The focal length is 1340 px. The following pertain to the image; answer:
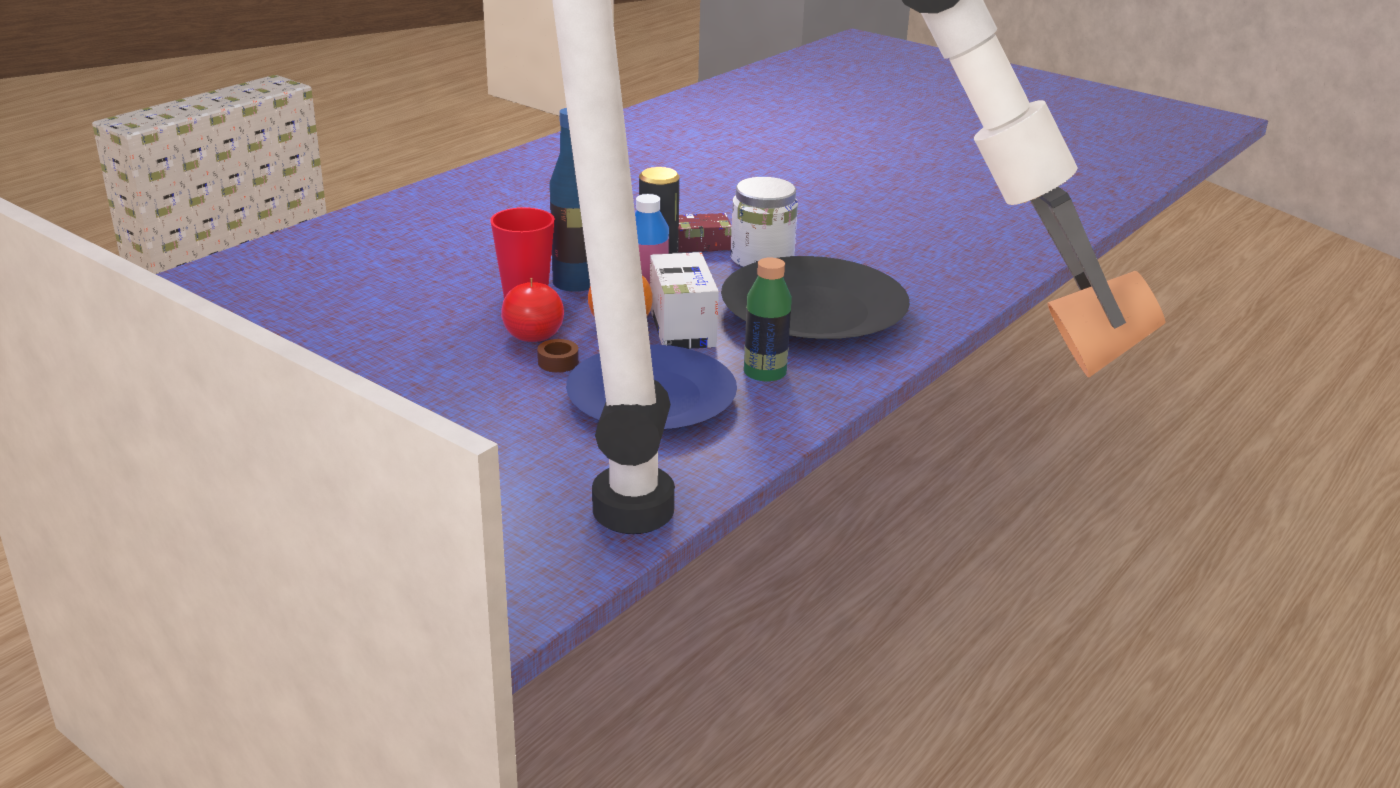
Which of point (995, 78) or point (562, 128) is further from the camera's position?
point (562, 128)

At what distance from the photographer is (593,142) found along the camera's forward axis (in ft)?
3.624

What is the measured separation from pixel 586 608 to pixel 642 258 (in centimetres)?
62.4

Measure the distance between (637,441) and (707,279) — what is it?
16.42 inches

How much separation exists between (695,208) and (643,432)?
0.827 metres

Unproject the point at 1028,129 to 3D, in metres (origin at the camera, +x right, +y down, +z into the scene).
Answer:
(0.263, -0.212, 1.073)

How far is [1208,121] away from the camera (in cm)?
241.0

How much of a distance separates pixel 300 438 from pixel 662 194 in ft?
2.388

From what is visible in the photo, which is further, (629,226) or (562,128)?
(562,128)

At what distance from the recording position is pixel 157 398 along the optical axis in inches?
50.06

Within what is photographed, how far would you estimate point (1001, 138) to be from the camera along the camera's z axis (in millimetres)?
1079

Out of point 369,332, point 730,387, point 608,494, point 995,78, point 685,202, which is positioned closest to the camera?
point 995,78

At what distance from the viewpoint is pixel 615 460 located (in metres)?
1.247

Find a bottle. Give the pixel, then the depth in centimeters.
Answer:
(767, 323), 150.9 centimeters

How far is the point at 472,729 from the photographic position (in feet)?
3.724

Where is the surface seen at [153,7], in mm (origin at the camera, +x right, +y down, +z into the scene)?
(-1847, -1306, 4533)

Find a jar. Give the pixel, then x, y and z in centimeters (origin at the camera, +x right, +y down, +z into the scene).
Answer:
(763, 220), at (8.3, -22.8, 176.2)

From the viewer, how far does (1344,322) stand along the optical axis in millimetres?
3095

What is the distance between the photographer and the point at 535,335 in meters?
1.585
